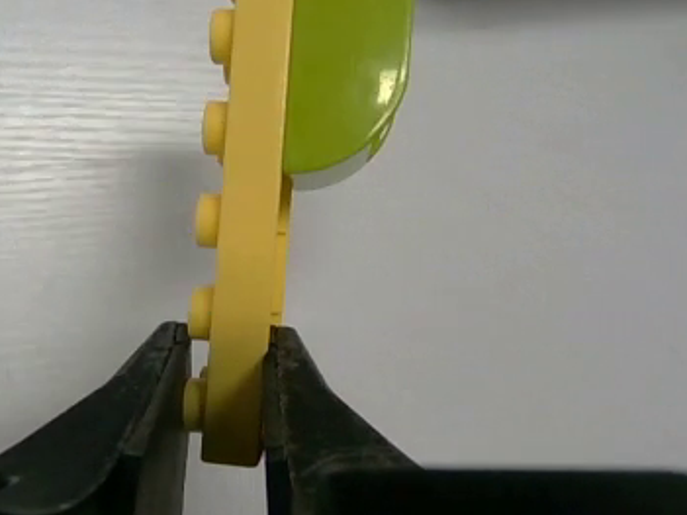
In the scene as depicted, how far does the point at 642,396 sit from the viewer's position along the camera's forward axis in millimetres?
294

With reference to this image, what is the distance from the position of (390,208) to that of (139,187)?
0.275ft

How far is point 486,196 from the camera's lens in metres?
0.28

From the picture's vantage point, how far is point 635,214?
296 mm

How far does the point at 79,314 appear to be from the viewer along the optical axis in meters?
0.23

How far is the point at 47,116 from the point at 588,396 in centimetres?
20.9

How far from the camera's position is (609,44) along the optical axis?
0.965 ft

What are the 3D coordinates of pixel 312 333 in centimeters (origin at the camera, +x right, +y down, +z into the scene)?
(-1.1, 2.5, 25.3)

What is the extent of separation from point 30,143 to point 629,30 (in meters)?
0.22

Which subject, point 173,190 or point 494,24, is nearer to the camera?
point 173,190

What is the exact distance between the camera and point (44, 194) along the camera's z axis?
22.5 cm

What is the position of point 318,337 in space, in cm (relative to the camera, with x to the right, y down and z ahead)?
(-0.9, 2.6, 25.3)

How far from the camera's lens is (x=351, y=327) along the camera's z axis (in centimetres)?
25.7

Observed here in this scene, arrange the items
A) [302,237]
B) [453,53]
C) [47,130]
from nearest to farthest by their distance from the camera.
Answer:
1. [47,130]
2. [302,237]
3. [453,53]

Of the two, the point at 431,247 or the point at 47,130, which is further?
the point at 431,247

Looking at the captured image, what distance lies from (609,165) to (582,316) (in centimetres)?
5.6

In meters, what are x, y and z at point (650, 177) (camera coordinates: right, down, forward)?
(0.113, -0.030, 0.299)

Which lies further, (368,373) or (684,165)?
(684,165)

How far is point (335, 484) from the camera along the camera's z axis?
0.119 ft

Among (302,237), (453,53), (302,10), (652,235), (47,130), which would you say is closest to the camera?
(302,10)

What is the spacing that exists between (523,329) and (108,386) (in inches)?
7.80

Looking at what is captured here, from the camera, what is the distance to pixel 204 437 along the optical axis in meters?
0.13

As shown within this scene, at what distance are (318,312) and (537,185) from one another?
0.09m
